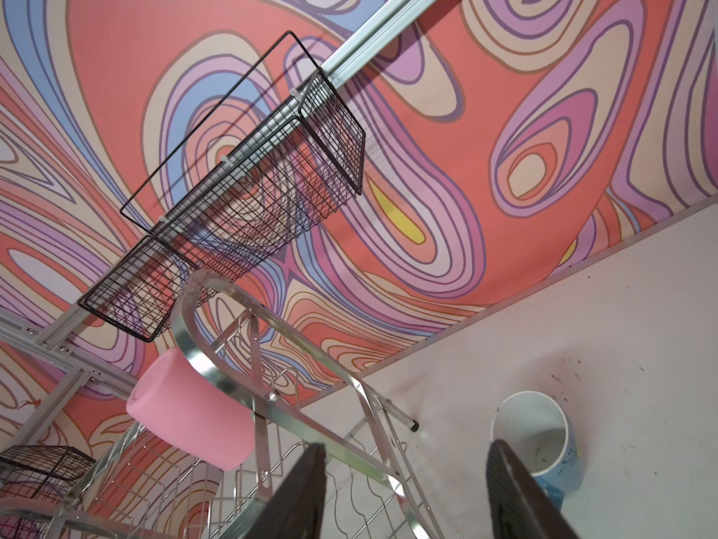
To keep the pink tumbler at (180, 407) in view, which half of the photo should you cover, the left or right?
Right.
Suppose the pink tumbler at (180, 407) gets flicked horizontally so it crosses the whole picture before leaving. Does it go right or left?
Right.
